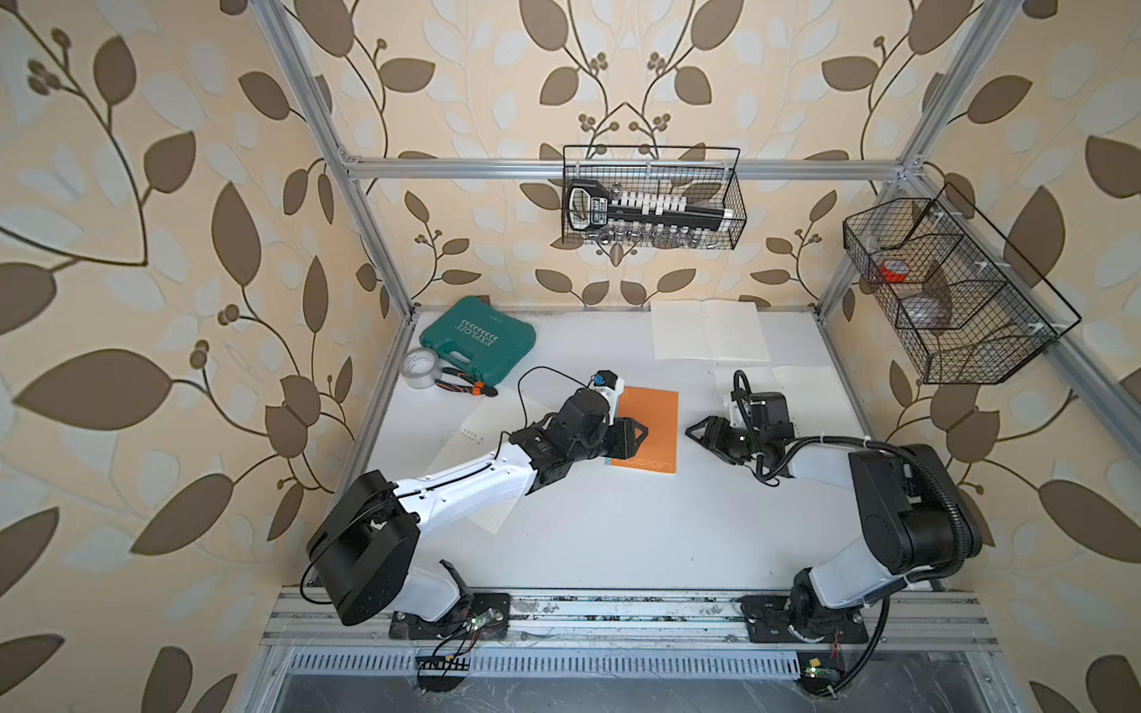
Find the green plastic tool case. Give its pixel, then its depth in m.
(470, 337), 1.106 m
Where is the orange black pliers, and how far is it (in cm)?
(476, 388), 105.3 cm
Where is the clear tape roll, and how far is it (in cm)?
(421, 367), 110.3 cm
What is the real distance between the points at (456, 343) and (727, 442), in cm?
67.9
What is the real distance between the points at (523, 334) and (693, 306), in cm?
48.4
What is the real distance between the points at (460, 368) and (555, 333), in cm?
26.4
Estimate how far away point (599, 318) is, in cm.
122.9
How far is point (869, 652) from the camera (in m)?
0.694
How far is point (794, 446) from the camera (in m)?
0.664
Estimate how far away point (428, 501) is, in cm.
47.1
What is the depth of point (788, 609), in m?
0.744
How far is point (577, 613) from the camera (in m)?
0.765
